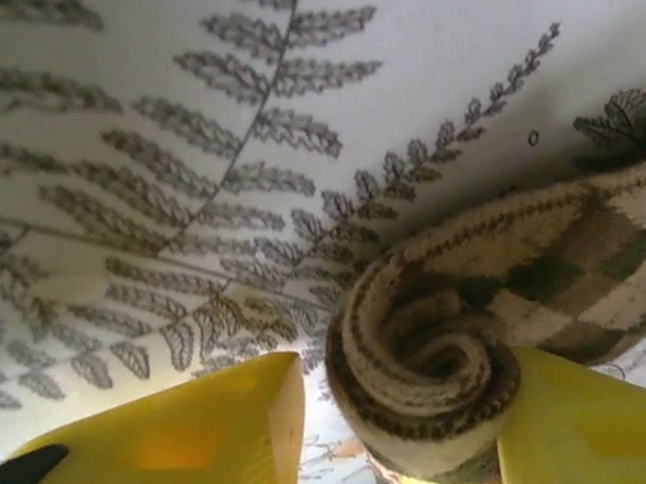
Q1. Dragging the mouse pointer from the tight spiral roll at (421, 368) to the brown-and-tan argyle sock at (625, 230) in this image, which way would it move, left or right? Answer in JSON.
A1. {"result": "right"}

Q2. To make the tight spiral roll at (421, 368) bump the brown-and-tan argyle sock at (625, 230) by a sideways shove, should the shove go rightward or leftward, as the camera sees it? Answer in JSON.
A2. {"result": "rightward"}

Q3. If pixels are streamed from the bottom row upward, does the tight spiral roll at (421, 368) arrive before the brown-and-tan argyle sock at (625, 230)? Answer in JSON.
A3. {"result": "yes"}

